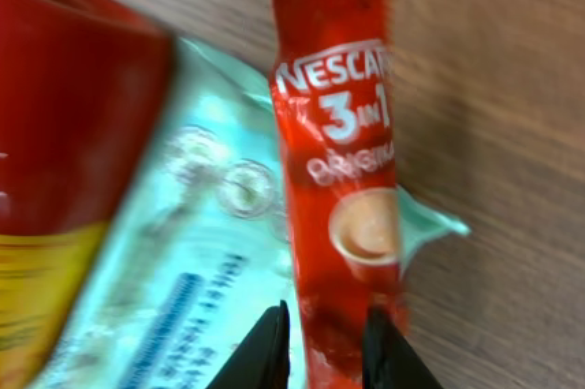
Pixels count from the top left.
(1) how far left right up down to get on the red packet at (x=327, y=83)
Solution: 0.0 cm to the right / 4.8 cm up
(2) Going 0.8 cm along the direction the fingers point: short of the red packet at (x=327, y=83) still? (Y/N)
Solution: Y
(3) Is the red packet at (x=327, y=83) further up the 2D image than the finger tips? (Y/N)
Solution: Y
